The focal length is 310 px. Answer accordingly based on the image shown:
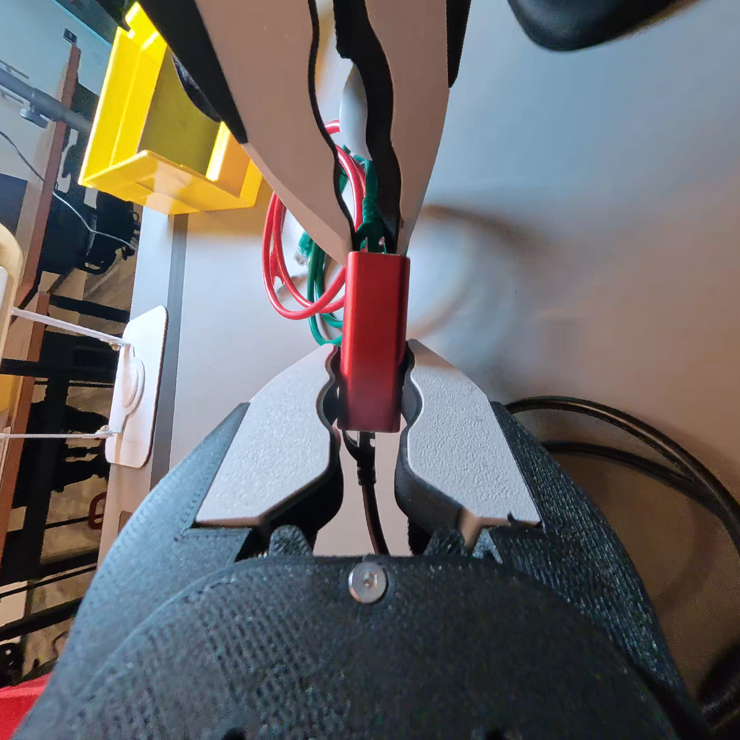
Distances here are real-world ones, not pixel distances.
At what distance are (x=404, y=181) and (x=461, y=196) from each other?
0.350 ft

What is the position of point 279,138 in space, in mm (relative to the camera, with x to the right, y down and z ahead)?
(-26, -68, 91)

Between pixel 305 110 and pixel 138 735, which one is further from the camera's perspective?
pixel 305 110

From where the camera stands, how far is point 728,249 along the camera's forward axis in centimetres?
12.4

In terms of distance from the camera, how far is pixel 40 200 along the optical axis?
1.272m

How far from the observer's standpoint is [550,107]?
0.172 m

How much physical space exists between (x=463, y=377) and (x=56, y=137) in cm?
212.4

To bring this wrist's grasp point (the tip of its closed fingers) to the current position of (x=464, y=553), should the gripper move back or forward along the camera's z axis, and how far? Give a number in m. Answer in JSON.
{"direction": "back", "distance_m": 0.086}

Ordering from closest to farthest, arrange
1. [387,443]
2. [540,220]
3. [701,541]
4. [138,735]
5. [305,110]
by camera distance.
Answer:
[138,735] → [305,110] → [701,541] → [540,220] → [387,443]

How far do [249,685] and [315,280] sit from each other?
0.224 metres

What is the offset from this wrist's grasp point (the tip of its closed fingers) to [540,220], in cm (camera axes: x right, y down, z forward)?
(9.2, -7.1, 2.3)

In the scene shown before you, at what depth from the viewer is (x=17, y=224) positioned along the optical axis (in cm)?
173.7

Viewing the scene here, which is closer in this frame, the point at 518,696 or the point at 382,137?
the point at 518,696

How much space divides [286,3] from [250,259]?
0.281m

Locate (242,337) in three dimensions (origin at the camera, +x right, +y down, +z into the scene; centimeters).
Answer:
(-13.1, -3.3, 32.0)

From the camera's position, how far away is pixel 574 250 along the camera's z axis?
0.155m

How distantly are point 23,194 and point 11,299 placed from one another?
7.740 feet

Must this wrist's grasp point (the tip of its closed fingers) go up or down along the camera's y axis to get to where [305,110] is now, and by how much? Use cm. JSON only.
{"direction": "up", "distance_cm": 6.6}

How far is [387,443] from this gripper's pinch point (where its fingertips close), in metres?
0.082

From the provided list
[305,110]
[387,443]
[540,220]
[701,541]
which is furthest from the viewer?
[387,443]

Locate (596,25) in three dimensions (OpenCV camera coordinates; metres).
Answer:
(0.113, -0.172, 0.155)

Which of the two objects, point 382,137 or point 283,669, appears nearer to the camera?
point 283,669

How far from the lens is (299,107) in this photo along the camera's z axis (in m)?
0.088

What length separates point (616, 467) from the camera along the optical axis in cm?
13.4

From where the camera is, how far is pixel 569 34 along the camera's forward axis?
16.3cm

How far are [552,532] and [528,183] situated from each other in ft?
0.604

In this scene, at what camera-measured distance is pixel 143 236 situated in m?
0.554
